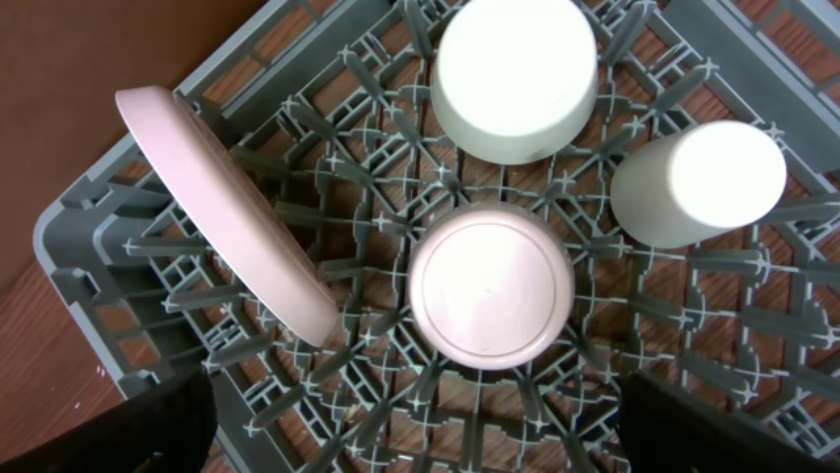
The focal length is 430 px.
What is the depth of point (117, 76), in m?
0.351
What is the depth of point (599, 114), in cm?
33.2
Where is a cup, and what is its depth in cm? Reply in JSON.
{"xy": [694, 184], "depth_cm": 22.5}
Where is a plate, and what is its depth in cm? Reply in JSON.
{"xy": [225, 216], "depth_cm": 18.4}
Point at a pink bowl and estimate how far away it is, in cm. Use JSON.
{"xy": [492, 289], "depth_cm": 26.2}
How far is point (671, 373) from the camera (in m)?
0.323
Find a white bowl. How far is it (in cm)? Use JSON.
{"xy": [511, 72], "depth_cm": 26.5}
